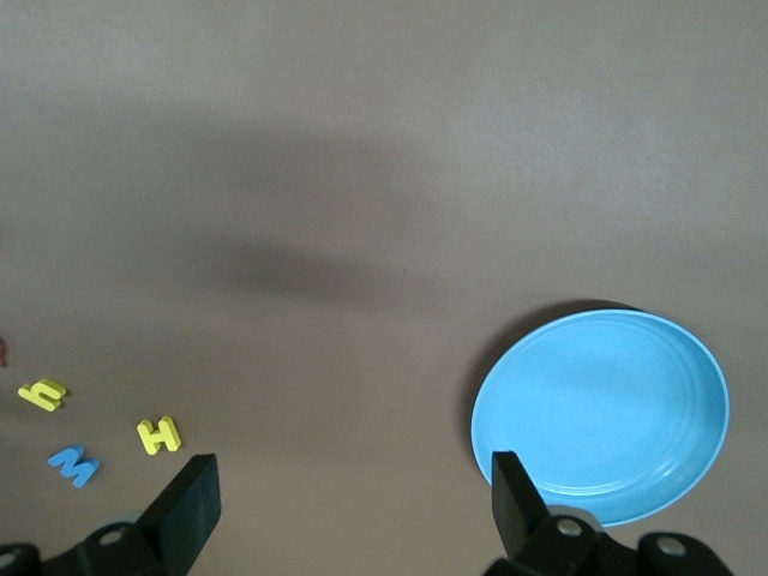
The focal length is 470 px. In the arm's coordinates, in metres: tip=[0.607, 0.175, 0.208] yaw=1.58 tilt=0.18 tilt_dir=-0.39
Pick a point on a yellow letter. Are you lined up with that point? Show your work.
Yellow letter: pixel (43, 393)
Where the gripper would land: (389, 291)
Offset right in the image: about -0.301 m
Offset up in the image: about -0.092 m
Image right, in the arm's axes = (cos(yaw), sin(yaw)) = (cos(1.58), sin(1.58)) = (-0.009, 1.000)
Image up, in the arm's axes = (-sin(yaw), cos(yaw)) = (-1.000, -0.009)
Move = offset right * image right + offset up * image up = -0.301 * (-0.009, 1.000) + (-0.092) * (-1.000, -0.009) = (0.095, -0.300) m
Target = tip + move = (0.607, 0.175) + (0.095, -0.300) = (0.702, -0.125) m
Distance to move = sqrt(0.095^2 + (-0.300)^2) = 0.315 m
Lined up (within 0.02 m)? 0.315 >= 0.02, so no
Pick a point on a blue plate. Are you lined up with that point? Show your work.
Blue plate: pixel (606, 401)
Where the gripper would land: (389, 291)
Offset right in the image: about 0.177 m
Offset up in the image: about -0.093 m
Image right, in the arm's axes = (cos(yaw), sin(yaw)) = (cos(1.58), sin(1.58)) = (-0.009, 1.000)
Image up, in the arm's axes = (-sin(yaw), cos(yaw)) = (-1.000, -0.009)
Move = offset right * image right + offset up * image up = 0.177 * (-0.009, 1.000) + (-0.093) * (-1.000, -0.009) = (0.091, 0.178) m
Target = tip + move = (0.607, 0.175) + (0.091, 0.178) = (0.698, 0.353) m
Distance to move = sqrt(0.091^2 + 0.178^2) = 0.200 m
Lined up (within 0.02 m)? 0.200 >= 0.02, so no
